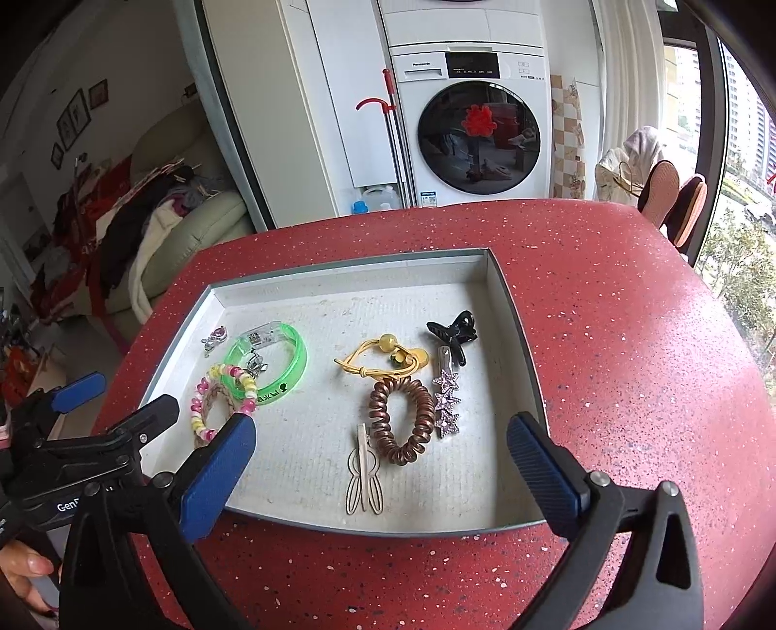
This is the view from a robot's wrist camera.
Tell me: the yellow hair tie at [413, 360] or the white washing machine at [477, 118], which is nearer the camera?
the yellow hair tie
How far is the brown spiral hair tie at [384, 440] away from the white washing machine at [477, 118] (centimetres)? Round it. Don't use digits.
one hundred sixteen centimetres
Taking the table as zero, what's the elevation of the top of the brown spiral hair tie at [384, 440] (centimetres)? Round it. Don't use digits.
three centimetres
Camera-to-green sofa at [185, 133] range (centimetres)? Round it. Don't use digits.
ninety-eight centimetres
